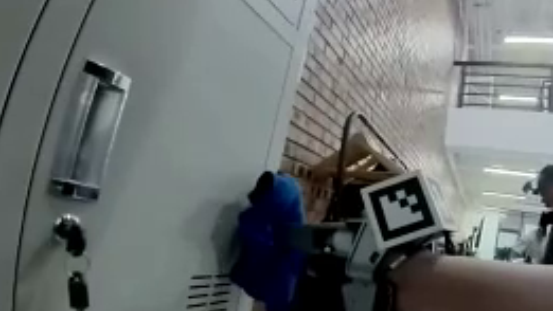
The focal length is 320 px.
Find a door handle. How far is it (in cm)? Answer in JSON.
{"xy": [100, 94], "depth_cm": 22.0}
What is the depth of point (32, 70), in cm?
17.1
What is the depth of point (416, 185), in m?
0.304
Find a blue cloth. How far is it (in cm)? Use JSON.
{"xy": [265, 269], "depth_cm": 36.0}
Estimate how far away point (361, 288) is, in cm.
31.8
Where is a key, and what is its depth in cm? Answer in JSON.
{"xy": [77, 288], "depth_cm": 19.5}
